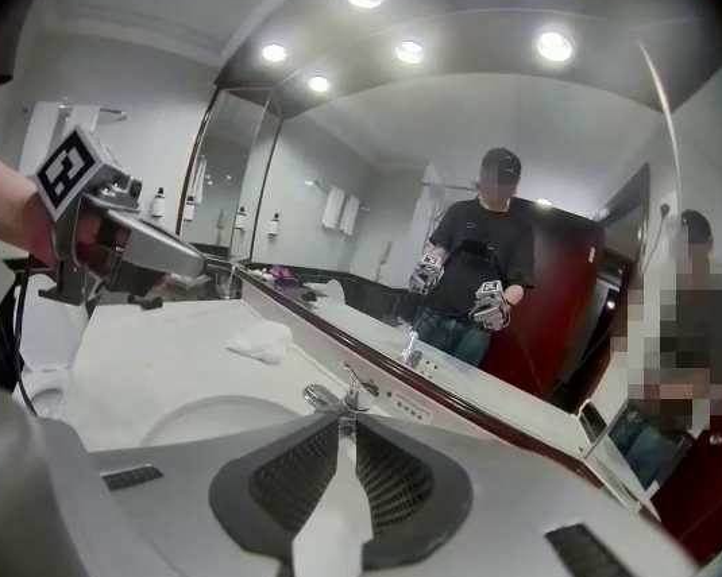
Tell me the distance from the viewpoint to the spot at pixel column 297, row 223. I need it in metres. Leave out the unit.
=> 1.5
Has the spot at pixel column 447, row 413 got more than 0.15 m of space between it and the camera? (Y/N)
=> Y.
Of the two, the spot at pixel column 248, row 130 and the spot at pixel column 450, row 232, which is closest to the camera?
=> spot at pixel column 450, row 232
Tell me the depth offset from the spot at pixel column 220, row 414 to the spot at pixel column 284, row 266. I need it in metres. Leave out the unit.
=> 1.3
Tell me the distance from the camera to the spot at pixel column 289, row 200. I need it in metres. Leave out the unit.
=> 1.4
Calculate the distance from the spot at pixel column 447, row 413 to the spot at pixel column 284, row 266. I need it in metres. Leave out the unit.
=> 1.5
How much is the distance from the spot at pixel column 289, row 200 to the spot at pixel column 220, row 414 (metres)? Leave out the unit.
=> 1.5
